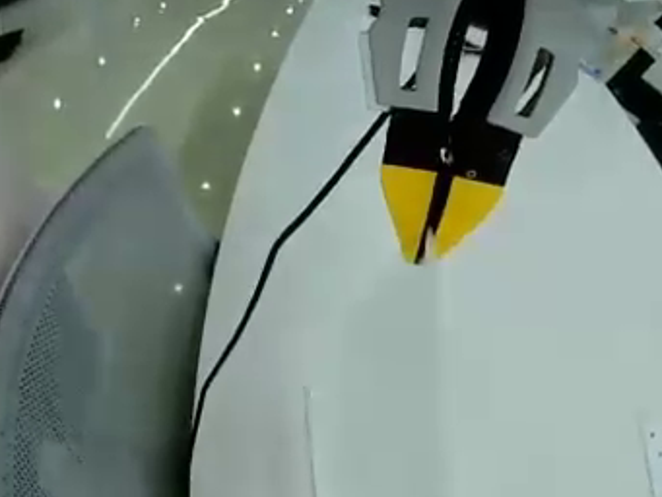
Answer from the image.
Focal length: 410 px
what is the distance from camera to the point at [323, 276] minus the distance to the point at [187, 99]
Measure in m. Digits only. -1.80
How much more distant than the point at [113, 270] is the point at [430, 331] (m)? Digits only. 0.12
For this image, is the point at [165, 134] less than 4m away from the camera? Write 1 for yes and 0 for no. 1
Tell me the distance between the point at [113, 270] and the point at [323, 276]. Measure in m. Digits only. 0.22
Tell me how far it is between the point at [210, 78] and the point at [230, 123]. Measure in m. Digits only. 0.49
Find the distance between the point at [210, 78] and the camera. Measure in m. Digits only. 2.41
